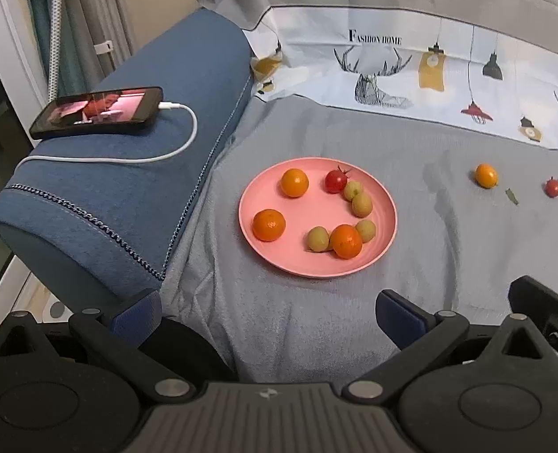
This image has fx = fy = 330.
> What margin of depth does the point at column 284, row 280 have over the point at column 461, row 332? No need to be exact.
The point at column 284, row 280 is 0.29m farther back.
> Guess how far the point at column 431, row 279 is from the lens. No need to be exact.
Maybe 0.37m.
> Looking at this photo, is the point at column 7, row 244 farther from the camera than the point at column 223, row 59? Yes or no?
No.
